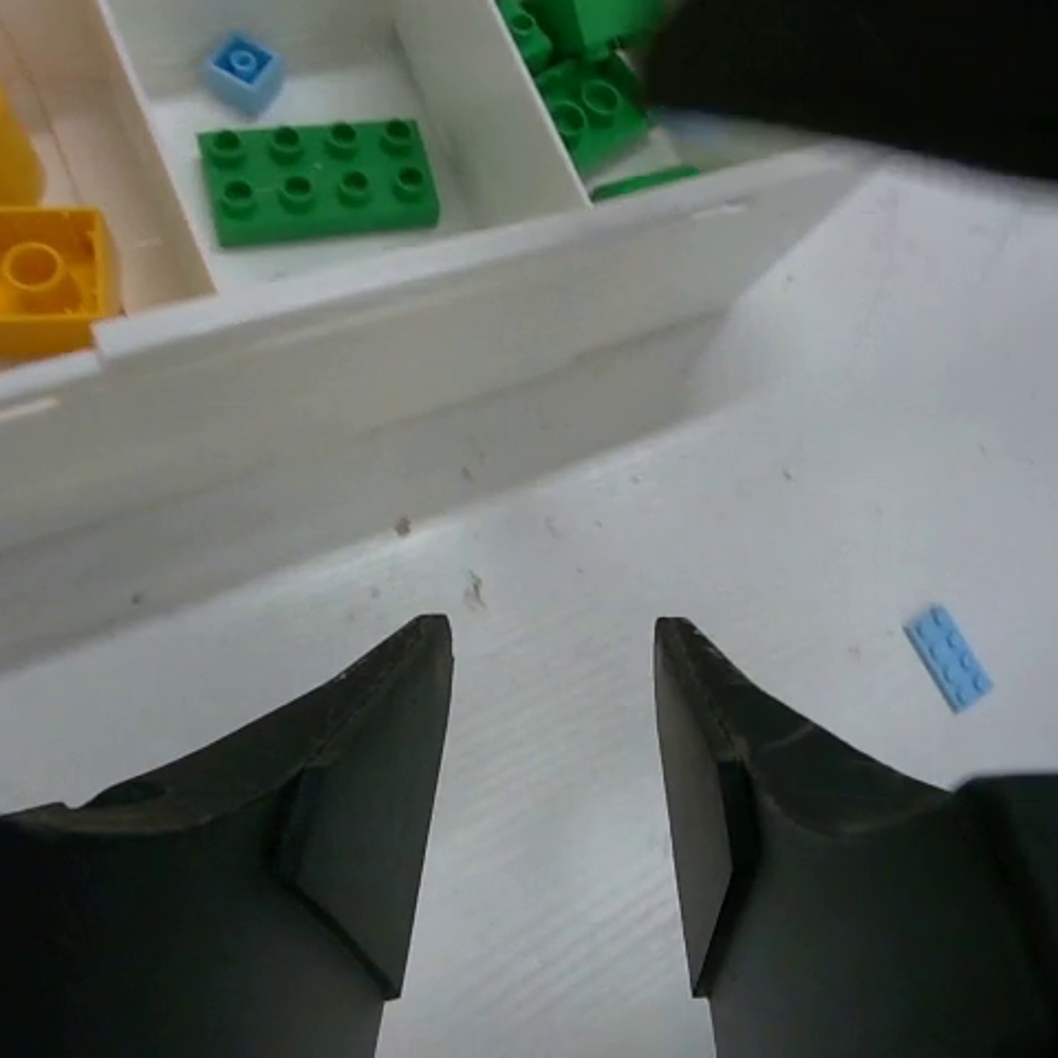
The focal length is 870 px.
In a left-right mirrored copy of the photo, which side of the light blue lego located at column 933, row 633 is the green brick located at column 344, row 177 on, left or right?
right

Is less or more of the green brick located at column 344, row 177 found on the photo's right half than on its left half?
less

